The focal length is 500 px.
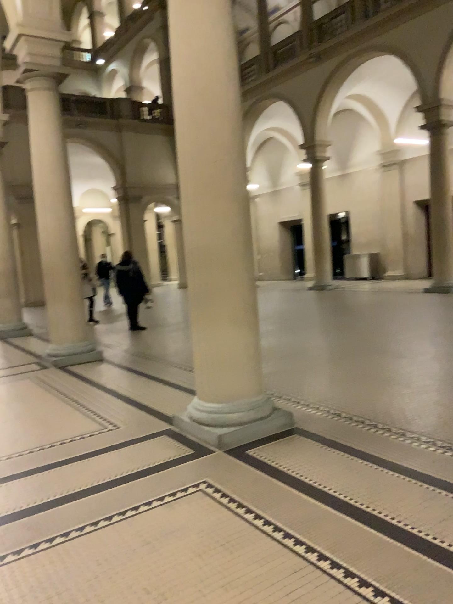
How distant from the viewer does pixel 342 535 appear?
2461 millimetres

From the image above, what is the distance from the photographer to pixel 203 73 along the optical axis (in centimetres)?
369

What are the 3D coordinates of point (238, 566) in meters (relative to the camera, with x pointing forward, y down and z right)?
(2.29, 1.23, 0.06)

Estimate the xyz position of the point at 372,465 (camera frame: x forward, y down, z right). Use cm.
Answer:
(323, 109, 95)

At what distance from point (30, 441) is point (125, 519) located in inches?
65.8

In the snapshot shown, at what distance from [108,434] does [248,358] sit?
1.34 m

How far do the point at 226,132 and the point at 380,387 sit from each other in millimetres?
2712

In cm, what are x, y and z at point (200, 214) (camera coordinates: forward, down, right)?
(374, -60, -19)

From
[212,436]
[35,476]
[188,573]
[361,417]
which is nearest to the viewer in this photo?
[188,573]

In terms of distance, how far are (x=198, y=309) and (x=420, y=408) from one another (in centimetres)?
202

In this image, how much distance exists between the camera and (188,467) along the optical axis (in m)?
3.40

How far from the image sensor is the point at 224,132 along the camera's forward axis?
3756 millimetres

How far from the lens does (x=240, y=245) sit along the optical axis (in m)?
3.80

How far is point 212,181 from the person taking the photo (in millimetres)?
3729

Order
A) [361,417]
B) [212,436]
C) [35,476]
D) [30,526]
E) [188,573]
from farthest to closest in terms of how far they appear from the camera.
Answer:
[361,417] > [212,436] > [35,476] > [30,526] > [188,573]

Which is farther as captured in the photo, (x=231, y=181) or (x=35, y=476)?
(x=231, y=181)

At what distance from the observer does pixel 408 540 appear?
7.78ft

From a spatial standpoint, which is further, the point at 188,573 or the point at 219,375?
the point at 219,375

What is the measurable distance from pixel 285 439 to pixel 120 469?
4.05 feet

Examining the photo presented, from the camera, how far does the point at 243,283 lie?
385 centimetres

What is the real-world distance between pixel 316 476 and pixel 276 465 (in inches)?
12.5

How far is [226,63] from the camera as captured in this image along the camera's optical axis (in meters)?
3.81

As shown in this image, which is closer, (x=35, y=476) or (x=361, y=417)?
(x=35, y=476)
